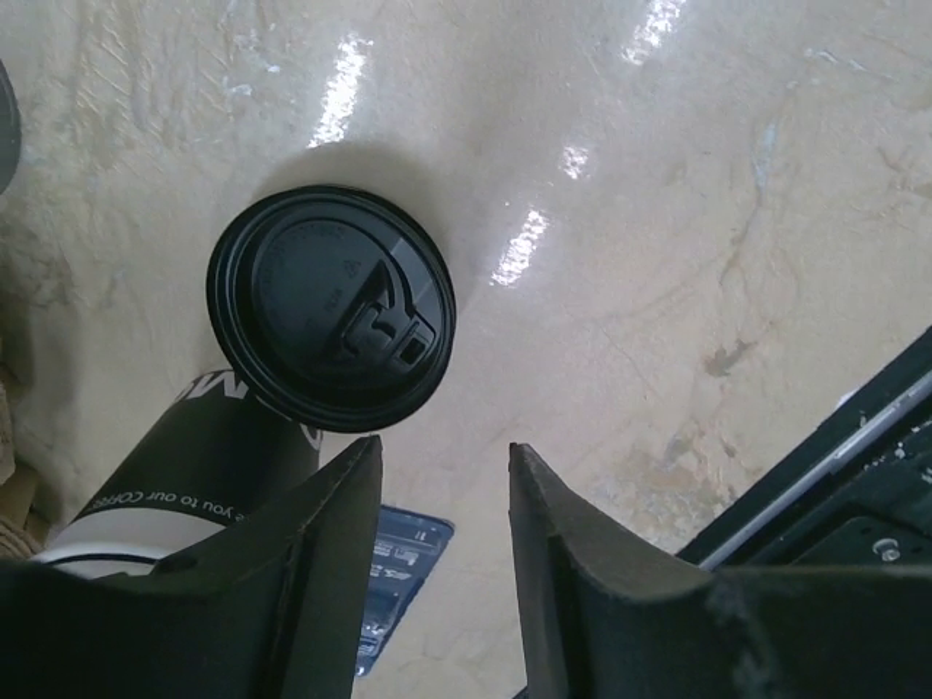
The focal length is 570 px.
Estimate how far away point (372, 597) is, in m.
0.363
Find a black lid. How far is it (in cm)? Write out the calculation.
Pixel: (331, 305)
Edges: (207, 290), (454, 325)
Span in pixels = √((454 - 207)² + (325 - 290)²) = 249 px
True span ≈ 9.1 cm
Distance = focal length × true span / span in pixels = 570 × 9.1 / 249 = 20.8 cm
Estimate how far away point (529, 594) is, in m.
0.100
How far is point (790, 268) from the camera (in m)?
0.230
